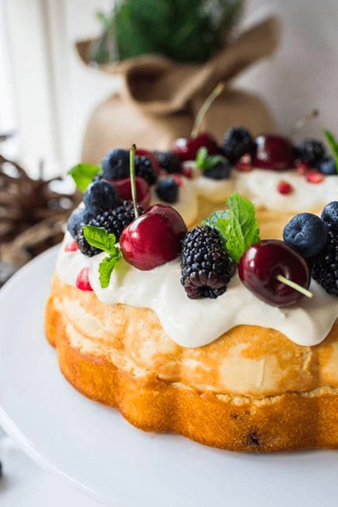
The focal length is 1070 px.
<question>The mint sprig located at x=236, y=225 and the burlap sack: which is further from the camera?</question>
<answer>the burlap sack</answer>
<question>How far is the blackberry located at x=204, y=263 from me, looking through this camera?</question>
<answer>0.400 meters</answer>
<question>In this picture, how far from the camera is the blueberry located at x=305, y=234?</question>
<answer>0.401 meters</answer>
